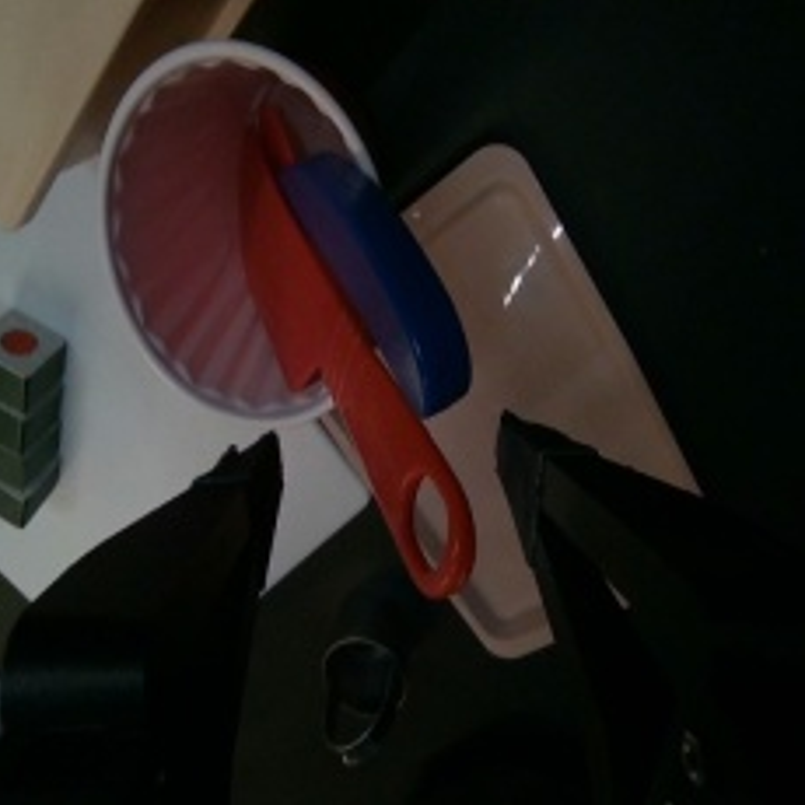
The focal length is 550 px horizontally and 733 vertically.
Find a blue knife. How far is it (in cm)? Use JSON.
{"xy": [390, 274], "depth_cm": 14.3}
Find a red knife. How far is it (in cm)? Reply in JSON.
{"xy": [351, 379], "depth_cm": 17.4}
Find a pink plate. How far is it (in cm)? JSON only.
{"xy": [537, 309], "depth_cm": 28.2}
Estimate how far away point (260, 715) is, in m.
0.43
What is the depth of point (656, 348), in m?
0.28
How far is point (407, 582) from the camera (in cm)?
35.8
